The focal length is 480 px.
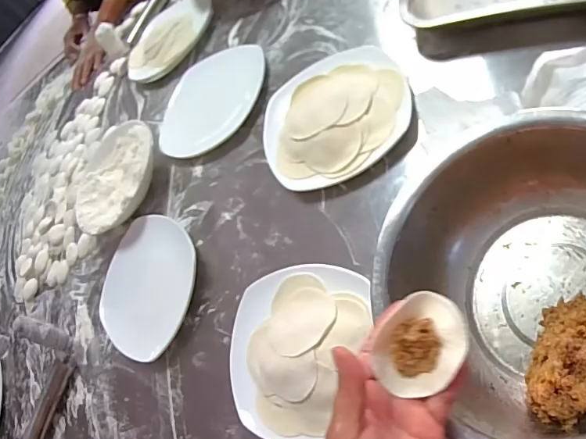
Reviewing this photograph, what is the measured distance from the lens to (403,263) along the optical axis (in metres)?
0.382

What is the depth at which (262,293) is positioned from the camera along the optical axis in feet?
1.668

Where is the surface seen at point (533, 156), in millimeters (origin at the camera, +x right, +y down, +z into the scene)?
(203, -60, 374)

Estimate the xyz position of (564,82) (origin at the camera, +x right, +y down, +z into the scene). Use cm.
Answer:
(24.6, -14.2, 39.4)

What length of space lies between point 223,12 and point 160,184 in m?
0.309

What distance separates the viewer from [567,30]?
448mm

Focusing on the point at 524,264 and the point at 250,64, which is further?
the point at 250,64

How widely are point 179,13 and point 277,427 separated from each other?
0.691 metres

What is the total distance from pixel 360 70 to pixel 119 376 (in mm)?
493

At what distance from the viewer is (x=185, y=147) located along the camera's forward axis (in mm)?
656

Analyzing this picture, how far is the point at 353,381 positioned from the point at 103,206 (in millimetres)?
539

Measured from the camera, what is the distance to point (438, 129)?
18.76 inches

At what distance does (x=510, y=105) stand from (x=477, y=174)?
0.366ft

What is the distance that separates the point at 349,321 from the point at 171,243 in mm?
267

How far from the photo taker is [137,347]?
22.93 inches

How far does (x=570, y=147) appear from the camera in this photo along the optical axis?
35.7cm

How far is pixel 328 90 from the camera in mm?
540

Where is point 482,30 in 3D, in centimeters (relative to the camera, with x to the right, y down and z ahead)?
(20.1, -22.9, 50.1)

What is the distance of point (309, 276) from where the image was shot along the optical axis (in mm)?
490
